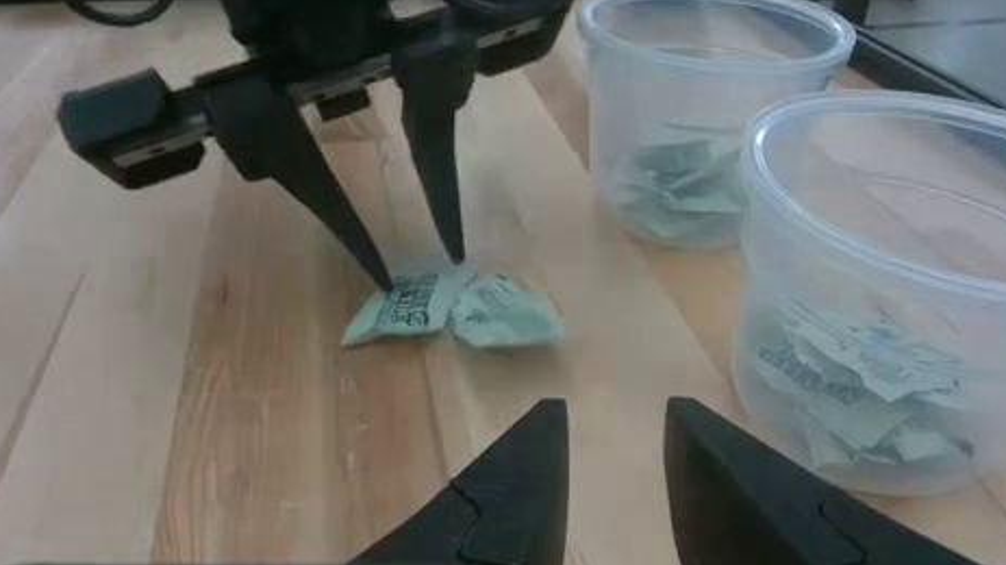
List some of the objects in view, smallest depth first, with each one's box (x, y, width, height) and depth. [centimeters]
1. light green paper packet: [795, 313, 168, 91]; 17.3 cm
2. light green paper packet: [889, 419, 76, 44]; 18.9 cm
3. light green paper packet: [450, 274, 115, 74]; 26.5 cm
4. light green paper packet: [632, 139, 81, 48]; 28.1 cm

